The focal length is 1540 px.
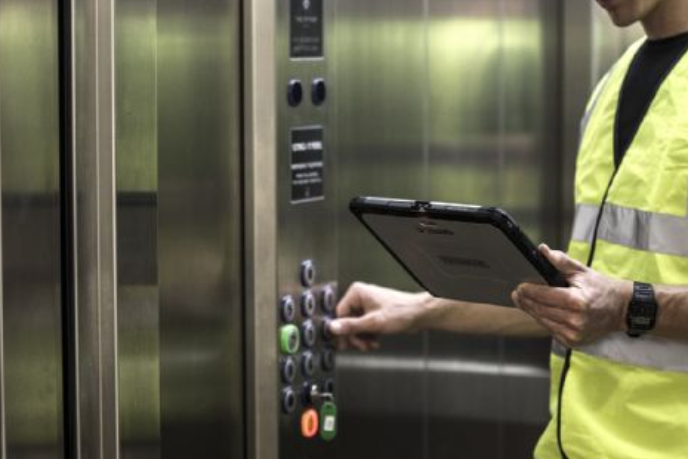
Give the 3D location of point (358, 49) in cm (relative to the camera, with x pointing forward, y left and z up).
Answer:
(284, -3, 33)

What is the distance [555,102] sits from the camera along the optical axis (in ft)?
11.6

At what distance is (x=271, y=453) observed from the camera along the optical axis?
2.67 m

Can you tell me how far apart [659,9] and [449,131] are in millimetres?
781

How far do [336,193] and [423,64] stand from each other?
43cm

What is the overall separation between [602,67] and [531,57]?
7.1 inches

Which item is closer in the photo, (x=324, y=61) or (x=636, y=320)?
(x=636, y=320)

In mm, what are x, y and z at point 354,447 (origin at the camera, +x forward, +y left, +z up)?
(2926, -20, -415)

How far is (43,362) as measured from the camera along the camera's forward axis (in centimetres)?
238

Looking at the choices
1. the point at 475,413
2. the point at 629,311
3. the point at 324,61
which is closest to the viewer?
the point at 629,311

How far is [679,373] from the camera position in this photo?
2371 mm

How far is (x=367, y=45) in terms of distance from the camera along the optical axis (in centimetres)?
286

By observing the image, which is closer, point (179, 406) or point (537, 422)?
point (179, 406)

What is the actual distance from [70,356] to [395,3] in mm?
987

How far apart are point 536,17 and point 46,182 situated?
4.80 feet

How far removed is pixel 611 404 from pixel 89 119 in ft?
3.08

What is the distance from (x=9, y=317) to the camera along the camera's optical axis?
230 cm

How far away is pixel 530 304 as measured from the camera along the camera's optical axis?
7.61ft

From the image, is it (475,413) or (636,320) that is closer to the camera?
(636,320)

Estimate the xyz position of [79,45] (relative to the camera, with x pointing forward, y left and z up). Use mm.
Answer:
(2360, 406, 283)

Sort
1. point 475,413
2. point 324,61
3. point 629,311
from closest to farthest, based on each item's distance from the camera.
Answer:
point 629,311 → point 324,61 → point 475,413

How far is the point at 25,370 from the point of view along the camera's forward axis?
2.34 metres

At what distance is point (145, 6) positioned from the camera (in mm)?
2396
